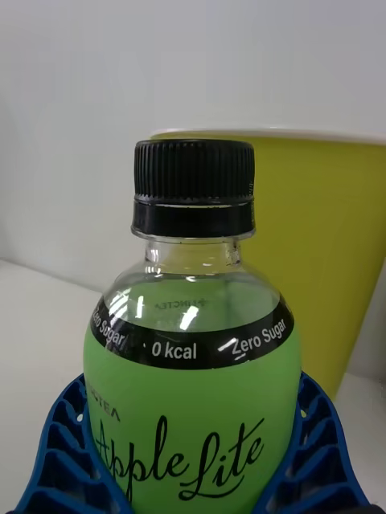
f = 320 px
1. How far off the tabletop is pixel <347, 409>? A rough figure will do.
0 mm
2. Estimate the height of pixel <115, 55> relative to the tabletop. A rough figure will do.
357 mm
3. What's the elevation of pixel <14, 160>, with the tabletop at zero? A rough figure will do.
211 mm
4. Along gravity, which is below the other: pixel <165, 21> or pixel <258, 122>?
Pixel <258, 122>
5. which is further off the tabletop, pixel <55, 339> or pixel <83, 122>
Pixel <83, 122>
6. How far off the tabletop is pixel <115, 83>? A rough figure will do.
321 mm
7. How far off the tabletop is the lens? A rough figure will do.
201 mm
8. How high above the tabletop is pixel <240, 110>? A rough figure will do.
280 mm
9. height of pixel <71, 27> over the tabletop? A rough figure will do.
399 mm
